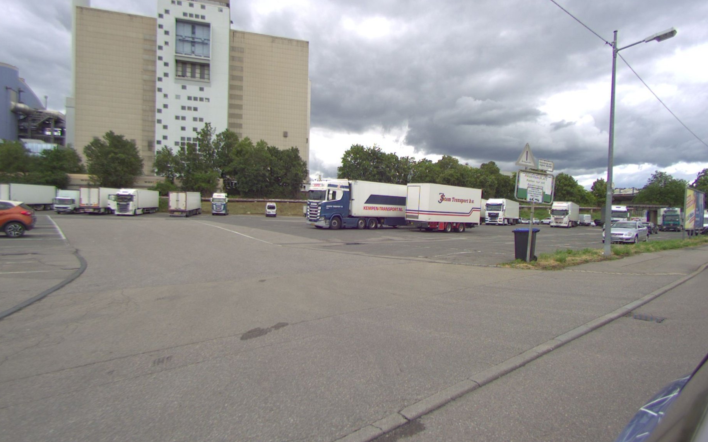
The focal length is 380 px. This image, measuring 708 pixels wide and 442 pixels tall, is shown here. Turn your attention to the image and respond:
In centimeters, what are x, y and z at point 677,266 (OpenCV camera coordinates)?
(1012, 136, 1232)

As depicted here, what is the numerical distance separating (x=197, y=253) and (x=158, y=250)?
191 centimetres

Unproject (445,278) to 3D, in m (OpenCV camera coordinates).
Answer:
(2.00, 1.22, 8.50)

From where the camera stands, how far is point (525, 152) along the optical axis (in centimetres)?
1172

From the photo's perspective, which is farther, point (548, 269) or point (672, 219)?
point (672, 219)

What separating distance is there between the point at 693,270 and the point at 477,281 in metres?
8.16

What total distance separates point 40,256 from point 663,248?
77.1 ft

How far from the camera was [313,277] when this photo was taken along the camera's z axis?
797 centimetres

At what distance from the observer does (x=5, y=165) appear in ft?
228

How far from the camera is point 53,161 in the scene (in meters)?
72.2

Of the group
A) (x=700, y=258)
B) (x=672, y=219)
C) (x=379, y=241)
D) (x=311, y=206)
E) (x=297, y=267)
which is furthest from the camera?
(x=672, y=219)

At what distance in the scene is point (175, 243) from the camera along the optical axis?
51.0ft

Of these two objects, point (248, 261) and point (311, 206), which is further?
point (311, 206)

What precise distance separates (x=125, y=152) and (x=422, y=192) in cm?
6876

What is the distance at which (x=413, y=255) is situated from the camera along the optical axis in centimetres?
1271

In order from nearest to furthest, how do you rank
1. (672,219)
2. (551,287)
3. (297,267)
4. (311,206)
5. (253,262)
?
(551,287), (297,267), (253,262), (311,206), (672,219)

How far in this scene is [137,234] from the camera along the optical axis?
18.5m

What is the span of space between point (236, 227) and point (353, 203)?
9996 millimetres

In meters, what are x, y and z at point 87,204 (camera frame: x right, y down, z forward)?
(-39.10, -2.30, 55.20)

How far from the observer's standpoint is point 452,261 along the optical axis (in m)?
11.5

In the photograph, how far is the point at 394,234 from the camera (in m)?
26.6

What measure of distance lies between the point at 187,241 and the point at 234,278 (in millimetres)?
10166

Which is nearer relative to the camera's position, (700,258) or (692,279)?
(692,279)
